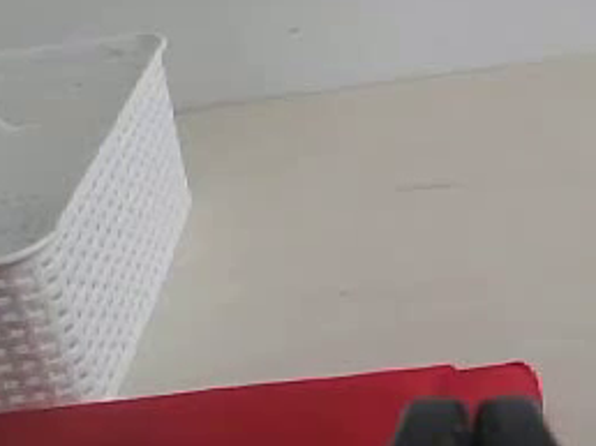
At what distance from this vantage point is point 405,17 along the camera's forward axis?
67.9 cm

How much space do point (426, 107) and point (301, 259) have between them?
16.3 centimetres

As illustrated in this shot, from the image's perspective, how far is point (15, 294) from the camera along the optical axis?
1.404ft

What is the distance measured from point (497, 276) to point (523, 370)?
3.66 inches

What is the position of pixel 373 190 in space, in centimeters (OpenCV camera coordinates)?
(3.8, -1.6, 58.4)

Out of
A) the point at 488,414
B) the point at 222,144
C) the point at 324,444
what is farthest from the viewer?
the point at 222,144

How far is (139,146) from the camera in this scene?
528mm

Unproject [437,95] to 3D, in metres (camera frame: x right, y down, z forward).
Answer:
(0.082, -0.075, 0.668)

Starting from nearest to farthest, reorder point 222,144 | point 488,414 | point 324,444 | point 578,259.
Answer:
point 488,414
point 324,444
point 578,259
point 222,144

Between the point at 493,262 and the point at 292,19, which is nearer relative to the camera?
the point at 493,262

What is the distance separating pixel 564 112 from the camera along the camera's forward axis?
61.9cm

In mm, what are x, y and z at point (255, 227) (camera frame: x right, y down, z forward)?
(-21, 2, 576)

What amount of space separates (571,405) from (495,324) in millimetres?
60

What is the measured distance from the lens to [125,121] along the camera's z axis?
0.511 metres

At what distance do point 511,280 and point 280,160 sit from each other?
0.611 ft

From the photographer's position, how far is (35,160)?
0.635m

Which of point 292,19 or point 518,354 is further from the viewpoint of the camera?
point 292,19

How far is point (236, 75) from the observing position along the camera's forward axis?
2.343ft

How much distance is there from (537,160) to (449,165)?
0.047m

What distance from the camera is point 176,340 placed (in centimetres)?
50.5

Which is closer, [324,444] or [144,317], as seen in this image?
[324,444]

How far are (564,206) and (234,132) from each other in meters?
0.223

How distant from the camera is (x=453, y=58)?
0.691m
